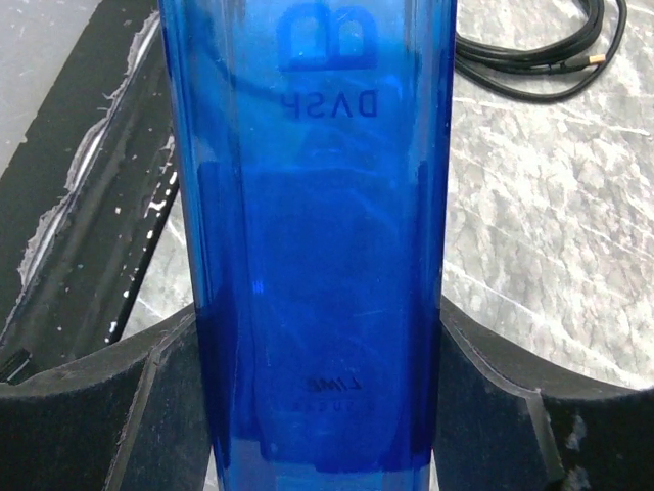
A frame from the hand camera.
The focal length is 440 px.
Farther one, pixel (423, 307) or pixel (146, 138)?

Pixel (146, 138).

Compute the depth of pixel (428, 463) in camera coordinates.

Roughly 4.6 inches.

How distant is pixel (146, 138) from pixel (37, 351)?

Roughly 6.1 inches.

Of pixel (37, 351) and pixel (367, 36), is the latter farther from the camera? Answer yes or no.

No.

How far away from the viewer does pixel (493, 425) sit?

Roughly 2.9 inches.

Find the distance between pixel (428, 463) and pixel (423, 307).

Roughly 1.8 inches.

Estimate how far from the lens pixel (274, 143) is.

Roughly 3.6 inches.

